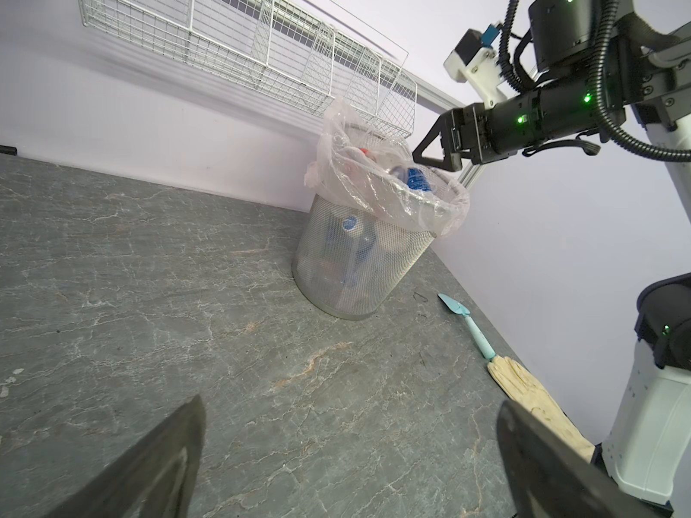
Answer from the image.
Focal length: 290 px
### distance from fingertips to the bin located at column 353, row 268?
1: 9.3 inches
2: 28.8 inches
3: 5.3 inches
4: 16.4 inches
4

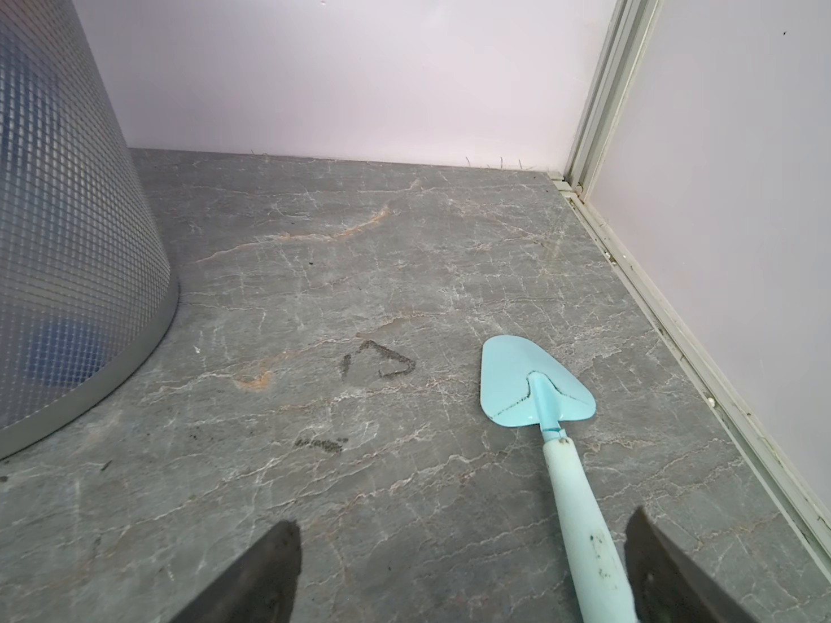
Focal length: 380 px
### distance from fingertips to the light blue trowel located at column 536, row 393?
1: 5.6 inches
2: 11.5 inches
1

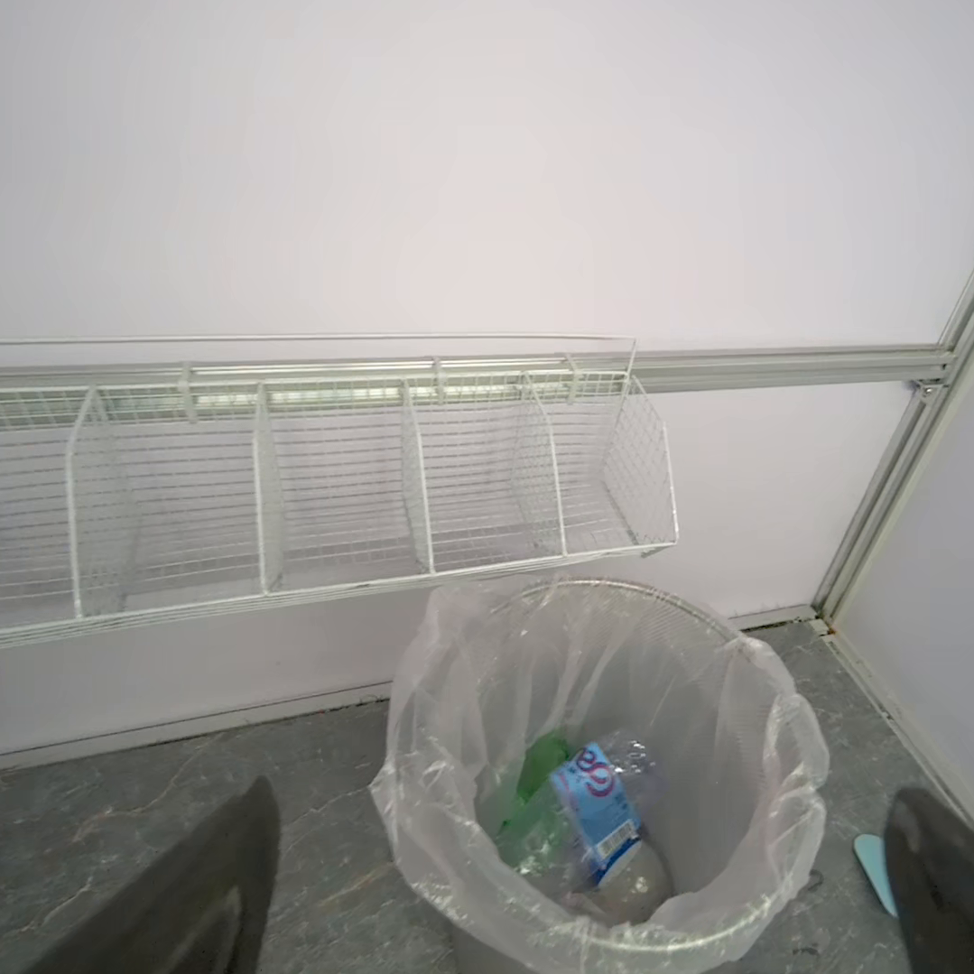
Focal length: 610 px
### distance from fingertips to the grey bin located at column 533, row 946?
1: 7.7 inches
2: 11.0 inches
2

